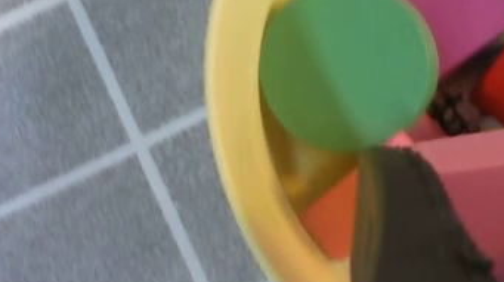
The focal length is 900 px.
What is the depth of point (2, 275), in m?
0.185
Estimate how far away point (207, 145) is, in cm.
19.1
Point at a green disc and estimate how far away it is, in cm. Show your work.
Position in the image: (349, 65)
Edge pixels: (260, 65), (436, 65)
Span in pixels = 436 - 260 = 176 px
True span ~ 3.3 cm
Distance = focal length * true span / span in pixels = 900 * 3.3 / 176 = 16.9 cm
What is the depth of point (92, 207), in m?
0.188
